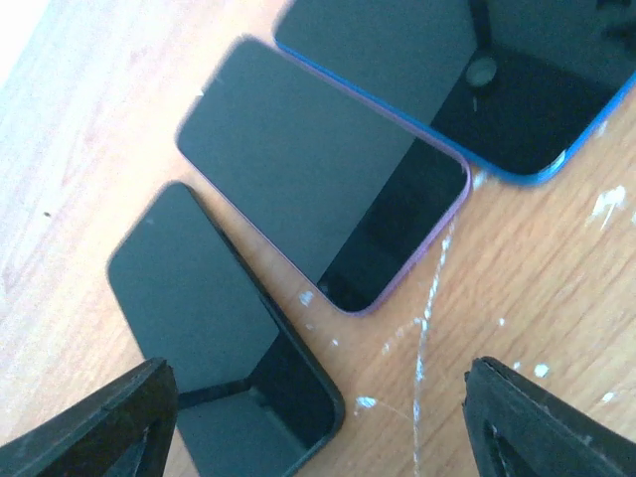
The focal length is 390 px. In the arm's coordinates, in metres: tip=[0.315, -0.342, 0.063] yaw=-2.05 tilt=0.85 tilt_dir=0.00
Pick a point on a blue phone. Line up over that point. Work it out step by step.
Blue phone: pixel (511, 81)
Where the gripper would land: (387, 374)
Error right in the picture ≈ 0.053 m
Error up in the picture ≈ 0.095 m
Picture right, in the arm's axes = (cos(yaw), sin(yaw)) = (cos(-2.05), sin(-2.05)) = (-0.461, -0.887)
Picture up, in the arm's axes = (-sin(yaw), cos(yaw)) = (0.887, -0.461)
Move = error right × picture right + error up × picture up = 0.053 × (-0.461, -0.887) + 0.095 × (0.887, -0.461) = (0.060, -0.091) m
Target = tip + move = (0.315, -0.342) + (0.060, -0.091) = (0.375, -0.433) m
Distance to move = √(0.060² + (-0.091)²) = 0.109 m
Already lined up (within 0.02 m)? 0.109 ≥ 0.02, so no
